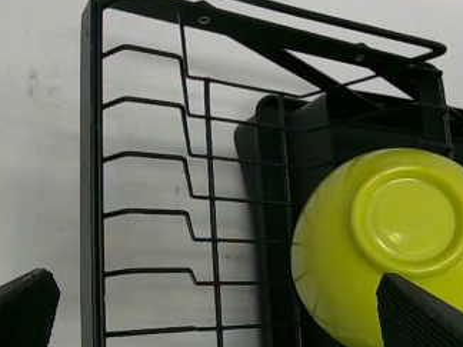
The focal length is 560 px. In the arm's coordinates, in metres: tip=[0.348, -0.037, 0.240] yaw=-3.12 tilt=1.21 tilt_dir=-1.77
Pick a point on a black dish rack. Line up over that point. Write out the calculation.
Black dish rack: at (293, 134)
Spot straight below the gripper: (40, 330)
Error right in the picture ≈ 0.133 m
Error up in the picture ≈ 0.128 m
Picture right, in the arm's axes = (cos(yaw), sin(yaw)) = (cos(-3.12), sin(-3.12)) = (-1.000, -0.022)
Picture up, in the arm's axes = (-sin(yaw), cos(yaw)) = (0.022, -1.000)
Move = error right × picture right + error up × picture up = 0.133 × (-1.000, -0.022) + 0.128 × (0.022, -1.000) = (-0.130, -0.131) m
Goal = tip + move = (0.348, -0.037) + (-0.130, -0.131) = (0.218, -0.168) m
Distance to move = √((-0.130)² + (-0.131)²) = 0.185 m
Already lined up (within 0.02 m)? 0.185 ≥ 0.02, so no
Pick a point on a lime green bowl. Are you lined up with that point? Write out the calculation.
Lime green bowl: at (402, 212)
Spot straight below the gripper: (40, 330)
Error right in the picture ≈ 0.115 m
Error up in the picture ≈ 0.047 m
Picture right, in the arm's axes = (cos(yaw), sin(yaw)) = (cos(-3.12), sin(-3.12)) = (-1.000, -0.022)
Picture up, in the arm's axes = (-sin(yaw), cos(yaw)) = (0.022, -1.000)
Move = error right × picture right + error up × picture up = 0.115 × (-1.000, -0.022) + 0.047 × (0.022, -1.000) = (-0.114, -0.050) m
Goal = tip + move = (0.348, -0.037) + (-0.114, -0.050) = (0.234, -0.087) m
Distance to move = √((-0.114)² + (-0.050)²) = 0.124 m
Lined up (within 0.02 m)? 0.124 ≥ 0.02, so no
